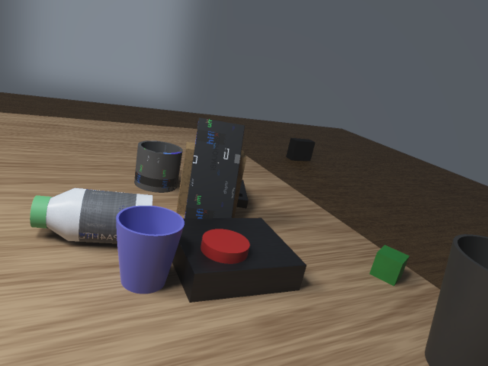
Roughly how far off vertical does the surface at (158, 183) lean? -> approximately 1°
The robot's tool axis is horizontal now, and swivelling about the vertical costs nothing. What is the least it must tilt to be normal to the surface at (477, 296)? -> approximately 7°
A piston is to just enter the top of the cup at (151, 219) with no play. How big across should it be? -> approximately 2 inches
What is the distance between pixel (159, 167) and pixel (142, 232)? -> approximately 7 inches
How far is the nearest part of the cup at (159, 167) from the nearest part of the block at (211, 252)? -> approximately 5 inches
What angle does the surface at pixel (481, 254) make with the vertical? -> approximately 8°
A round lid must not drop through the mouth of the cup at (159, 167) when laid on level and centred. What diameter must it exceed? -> approximately 2 inches
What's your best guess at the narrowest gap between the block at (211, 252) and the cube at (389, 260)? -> approximately 4 inches
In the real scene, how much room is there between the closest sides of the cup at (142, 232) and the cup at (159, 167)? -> approximately 7 inches
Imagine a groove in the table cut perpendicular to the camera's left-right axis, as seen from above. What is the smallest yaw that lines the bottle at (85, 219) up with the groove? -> approximately 73°
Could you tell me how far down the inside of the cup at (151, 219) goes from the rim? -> approximately 2 inches
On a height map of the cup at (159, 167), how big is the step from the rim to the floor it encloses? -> approximately 2 inches
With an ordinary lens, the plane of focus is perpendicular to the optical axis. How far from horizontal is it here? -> approximately 71°
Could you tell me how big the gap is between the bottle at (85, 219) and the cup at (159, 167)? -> approximately 4 inches
